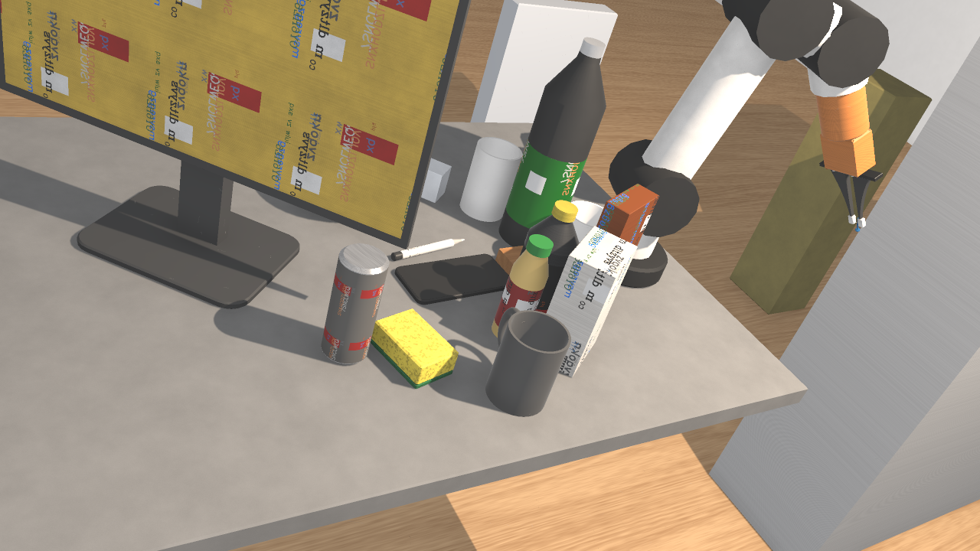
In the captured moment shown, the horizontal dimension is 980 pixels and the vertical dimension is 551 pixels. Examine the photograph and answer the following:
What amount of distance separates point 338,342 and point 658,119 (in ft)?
10.350

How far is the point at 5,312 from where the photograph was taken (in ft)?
2.780

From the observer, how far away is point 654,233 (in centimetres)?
116.6

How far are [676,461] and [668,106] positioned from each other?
239.6cm

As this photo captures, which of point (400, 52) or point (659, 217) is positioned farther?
point (659, 217)

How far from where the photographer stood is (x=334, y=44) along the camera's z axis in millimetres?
826

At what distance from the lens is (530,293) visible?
984 millimetres

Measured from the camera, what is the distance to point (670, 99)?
406.9cm

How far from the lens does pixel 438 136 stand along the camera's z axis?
144.3 centimetres

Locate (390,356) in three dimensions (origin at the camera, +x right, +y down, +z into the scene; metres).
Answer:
(-0.113, 0.092, 0.935)

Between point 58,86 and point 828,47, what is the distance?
95.1 centimetres

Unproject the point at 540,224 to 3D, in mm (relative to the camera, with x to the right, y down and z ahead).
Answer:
(62, -63, 1022)

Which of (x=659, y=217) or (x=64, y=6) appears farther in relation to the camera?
(x=659, y=217)

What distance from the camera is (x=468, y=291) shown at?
3.542 ft

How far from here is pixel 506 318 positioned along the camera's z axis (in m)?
0.962

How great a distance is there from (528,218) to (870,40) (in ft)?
1.671

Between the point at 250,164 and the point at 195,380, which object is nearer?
the point at 195,380
